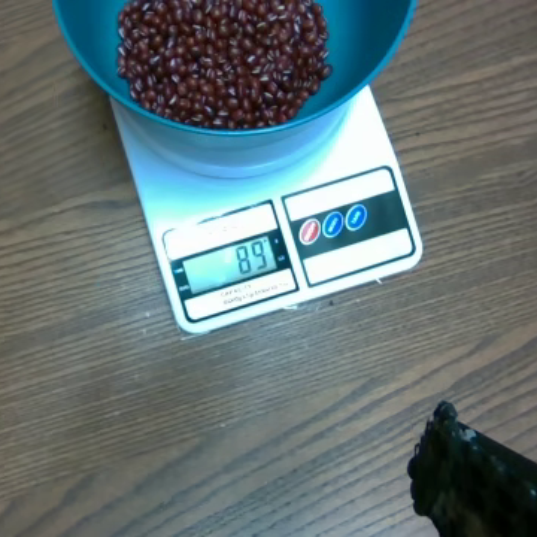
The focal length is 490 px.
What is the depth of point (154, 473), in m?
0.285
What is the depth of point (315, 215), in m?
0.283
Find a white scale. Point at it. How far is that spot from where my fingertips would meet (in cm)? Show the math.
Where the fingertips would meet: pixel (192, 440), depth ≈ 9.5 cm
White scale: pixel (276, 237), depth ≈ 28.2 cm
Forward = object depth - fingertip depth = 28.2 - 9.5 = 18.7 cm
Right of the fingertips ≈ 4.7 cm
Down from the fingertips ≈ -5.2 cm
Straight-line distance = √(forward² + right² + down²) = √(18.7² + 4.7² + (-5.2)²) = 20.0 cm
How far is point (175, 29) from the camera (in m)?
0.266
